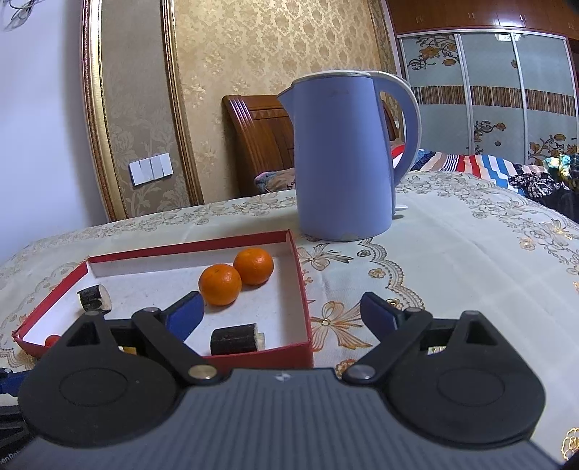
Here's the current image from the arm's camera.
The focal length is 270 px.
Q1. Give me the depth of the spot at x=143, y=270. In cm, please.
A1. Maybe 34.8 centimetres.

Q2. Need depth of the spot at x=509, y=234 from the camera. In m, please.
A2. That's 0.293 metres.

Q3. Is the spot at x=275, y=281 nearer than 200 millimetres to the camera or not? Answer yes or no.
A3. No.

